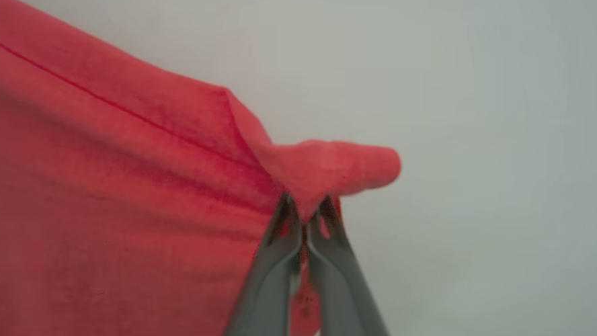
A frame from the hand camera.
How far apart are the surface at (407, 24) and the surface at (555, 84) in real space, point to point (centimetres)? 10.8 cm
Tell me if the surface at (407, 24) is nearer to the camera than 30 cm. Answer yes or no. yes
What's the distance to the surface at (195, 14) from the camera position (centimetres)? 22.6 cm
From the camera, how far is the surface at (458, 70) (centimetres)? 22.1 cm
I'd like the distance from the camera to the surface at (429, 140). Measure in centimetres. 24.4 cm
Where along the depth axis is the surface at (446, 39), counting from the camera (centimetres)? 21.4 cm
